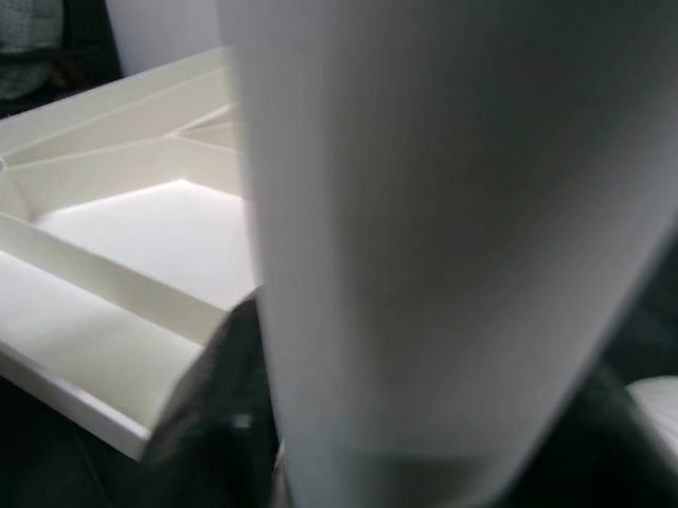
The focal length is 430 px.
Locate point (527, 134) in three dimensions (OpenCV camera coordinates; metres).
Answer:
(0.020, -0.012, 0.046)

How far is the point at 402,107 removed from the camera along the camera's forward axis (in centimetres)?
4.6

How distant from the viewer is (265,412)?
61 mm

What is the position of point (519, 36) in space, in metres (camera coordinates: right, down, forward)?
(0.018, -0.020, 0.042)

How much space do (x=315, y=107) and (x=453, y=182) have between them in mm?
18

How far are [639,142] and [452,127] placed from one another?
2.3 cm

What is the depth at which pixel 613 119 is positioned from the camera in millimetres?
47

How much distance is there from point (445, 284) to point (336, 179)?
0.060 feet

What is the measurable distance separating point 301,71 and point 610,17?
31 mm

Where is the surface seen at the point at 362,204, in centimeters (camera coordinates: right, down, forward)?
(0.3, -0.5, 5.0)

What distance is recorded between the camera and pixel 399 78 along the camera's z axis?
0.045 meters

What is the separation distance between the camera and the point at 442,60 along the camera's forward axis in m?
0.043

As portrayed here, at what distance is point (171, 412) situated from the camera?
0.200 ft

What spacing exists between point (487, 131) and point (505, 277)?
18mm

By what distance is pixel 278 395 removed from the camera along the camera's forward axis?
0.205 feet

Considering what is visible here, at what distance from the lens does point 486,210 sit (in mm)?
49

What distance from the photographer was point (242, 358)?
64mm
